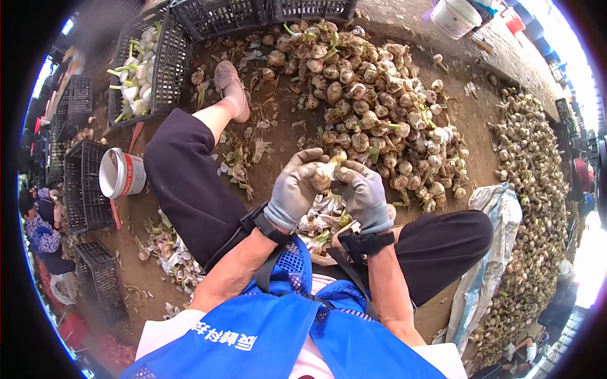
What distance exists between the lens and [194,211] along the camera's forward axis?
0.271 m

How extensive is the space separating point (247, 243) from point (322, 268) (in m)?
0.194

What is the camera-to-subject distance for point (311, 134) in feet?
2.115

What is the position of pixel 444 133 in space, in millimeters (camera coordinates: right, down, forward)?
(438, -184, 550)

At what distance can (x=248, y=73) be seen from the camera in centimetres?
58.4

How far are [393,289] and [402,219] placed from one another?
1.353ft

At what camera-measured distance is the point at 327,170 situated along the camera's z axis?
34.1 centimetres

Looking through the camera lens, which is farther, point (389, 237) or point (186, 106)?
point (186, 106)

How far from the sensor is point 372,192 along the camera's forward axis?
308 millimetres

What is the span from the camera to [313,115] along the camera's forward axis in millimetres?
642

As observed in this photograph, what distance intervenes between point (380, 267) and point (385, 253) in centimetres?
2.7

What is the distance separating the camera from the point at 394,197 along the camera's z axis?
65.6 cm

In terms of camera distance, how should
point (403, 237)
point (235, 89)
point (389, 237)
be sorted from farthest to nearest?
1. point (235, 89)
2. point (403, 237)
3. point (389, 237)

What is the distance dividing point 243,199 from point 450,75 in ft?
3.447

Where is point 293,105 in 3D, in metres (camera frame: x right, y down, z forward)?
(-0.079, -0.280, 0.627)

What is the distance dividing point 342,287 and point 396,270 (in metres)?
0.100

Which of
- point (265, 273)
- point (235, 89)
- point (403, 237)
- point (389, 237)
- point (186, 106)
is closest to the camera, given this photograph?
point (265, 273)

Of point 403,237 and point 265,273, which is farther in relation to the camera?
point 403,237

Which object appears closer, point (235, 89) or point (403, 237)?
point (403, 237)

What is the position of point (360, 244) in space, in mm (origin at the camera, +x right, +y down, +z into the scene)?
(78, 104, 338)

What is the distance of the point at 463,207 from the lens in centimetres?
67.2

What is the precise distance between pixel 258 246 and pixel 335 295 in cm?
15.5

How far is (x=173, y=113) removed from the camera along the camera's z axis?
0.293m
